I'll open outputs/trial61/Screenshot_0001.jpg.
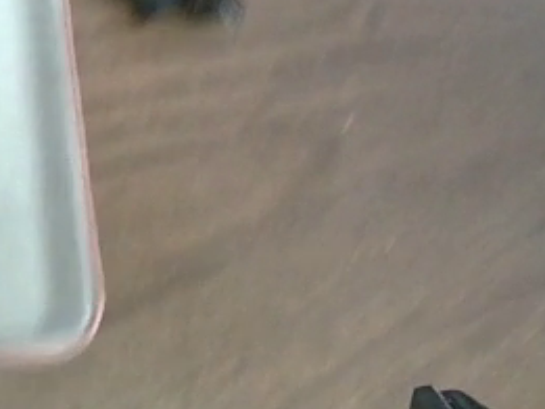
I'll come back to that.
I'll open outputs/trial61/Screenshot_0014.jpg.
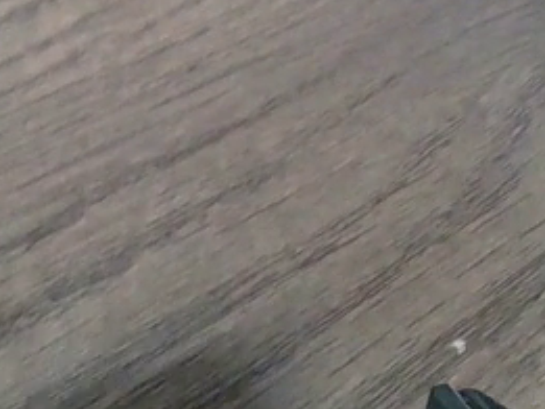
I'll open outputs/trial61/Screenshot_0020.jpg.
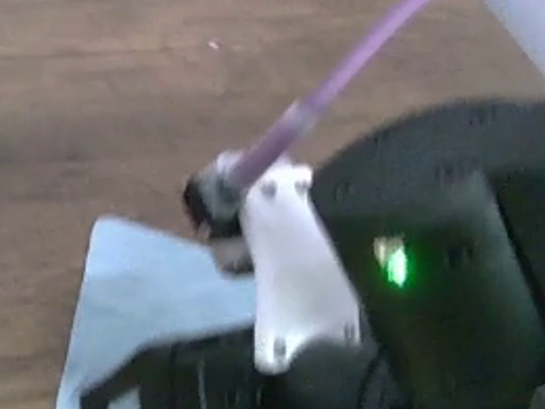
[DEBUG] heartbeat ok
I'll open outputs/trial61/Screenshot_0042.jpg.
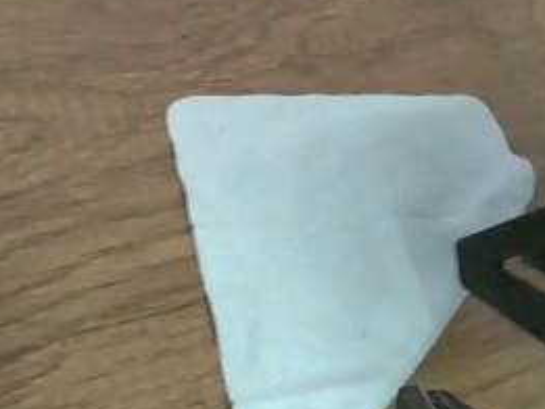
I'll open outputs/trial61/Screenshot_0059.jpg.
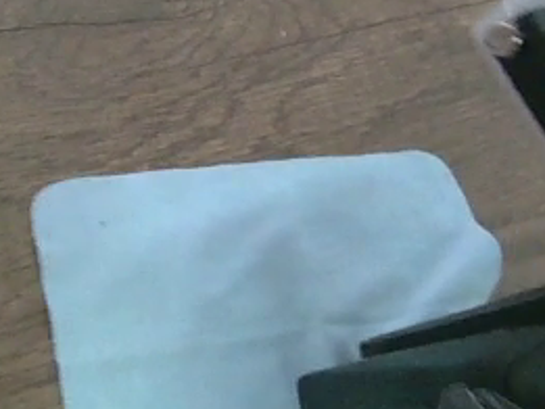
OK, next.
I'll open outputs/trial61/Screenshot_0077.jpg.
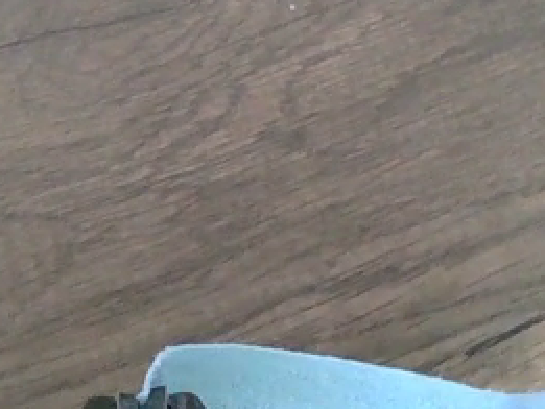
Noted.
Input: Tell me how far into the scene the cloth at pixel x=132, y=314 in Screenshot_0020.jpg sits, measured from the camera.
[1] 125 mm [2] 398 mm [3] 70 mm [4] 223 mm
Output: [2]
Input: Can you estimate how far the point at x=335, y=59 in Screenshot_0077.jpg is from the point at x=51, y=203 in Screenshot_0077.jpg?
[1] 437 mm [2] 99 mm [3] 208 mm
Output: [2]
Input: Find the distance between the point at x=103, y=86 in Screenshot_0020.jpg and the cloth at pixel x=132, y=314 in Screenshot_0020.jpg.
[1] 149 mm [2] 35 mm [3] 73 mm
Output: [1]
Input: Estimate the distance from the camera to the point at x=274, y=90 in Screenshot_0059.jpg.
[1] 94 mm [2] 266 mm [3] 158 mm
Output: [2]
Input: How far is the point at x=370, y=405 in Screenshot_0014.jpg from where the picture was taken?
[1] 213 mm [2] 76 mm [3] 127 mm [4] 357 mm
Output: [3]
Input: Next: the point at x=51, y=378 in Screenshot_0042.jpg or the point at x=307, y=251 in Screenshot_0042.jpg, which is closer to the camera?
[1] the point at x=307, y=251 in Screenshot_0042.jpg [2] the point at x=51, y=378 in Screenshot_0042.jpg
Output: [2]
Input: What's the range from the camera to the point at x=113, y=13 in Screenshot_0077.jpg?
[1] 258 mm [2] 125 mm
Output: [1]
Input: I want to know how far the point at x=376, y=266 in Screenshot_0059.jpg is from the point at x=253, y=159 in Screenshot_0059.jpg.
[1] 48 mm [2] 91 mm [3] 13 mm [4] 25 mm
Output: [1]
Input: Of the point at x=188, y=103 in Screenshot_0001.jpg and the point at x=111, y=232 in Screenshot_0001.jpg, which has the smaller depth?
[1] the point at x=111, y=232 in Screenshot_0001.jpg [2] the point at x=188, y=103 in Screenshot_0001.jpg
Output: [1]
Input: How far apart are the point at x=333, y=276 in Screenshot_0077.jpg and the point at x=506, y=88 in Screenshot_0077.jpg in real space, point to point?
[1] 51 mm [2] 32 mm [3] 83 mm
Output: [3]
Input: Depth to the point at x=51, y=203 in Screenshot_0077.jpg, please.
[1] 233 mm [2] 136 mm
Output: [1]
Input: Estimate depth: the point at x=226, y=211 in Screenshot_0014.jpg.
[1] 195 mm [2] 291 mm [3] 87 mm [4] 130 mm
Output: [4]
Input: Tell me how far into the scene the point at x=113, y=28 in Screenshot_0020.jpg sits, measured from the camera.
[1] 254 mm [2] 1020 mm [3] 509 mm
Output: [3]
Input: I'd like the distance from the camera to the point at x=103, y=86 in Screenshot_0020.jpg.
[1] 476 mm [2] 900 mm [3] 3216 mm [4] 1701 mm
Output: [1]
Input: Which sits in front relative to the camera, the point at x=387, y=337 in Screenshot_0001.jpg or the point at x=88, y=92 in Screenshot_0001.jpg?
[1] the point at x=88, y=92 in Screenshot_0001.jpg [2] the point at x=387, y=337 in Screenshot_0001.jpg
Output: [1]
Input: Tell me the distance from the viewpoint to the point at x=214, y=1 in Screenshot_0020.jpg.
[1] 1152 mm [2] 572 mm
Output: [2]
